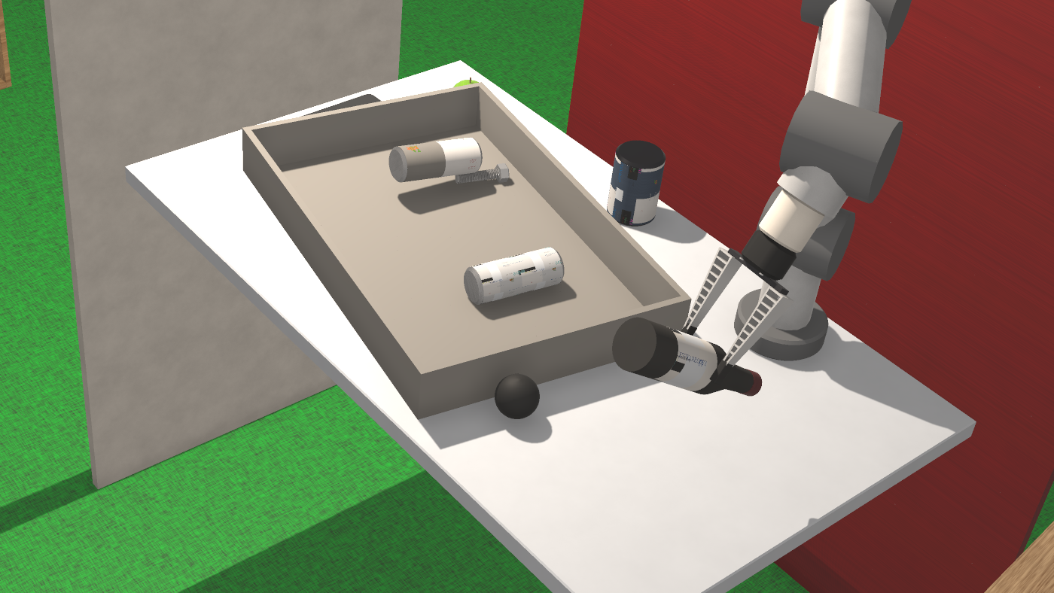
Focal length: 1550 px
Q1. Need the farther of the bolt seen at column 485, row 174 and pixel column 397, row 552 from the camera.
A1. Pixel column 397, row 552

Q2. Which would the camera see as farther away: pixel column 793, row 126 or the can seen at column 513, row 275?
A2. The can seen at column 513, row 275

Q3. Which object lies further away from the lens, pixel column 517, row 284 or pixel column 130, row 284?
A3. Pixel column 130, row 284

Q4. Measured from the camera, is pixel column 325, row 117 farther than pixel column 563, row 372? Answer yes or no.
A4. Yes

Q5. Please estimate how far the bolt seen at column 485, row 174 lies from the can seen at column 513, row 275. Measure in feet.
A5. 1.0 feet

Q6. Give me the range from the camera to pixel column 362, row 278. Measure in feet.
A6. 7.0 feet

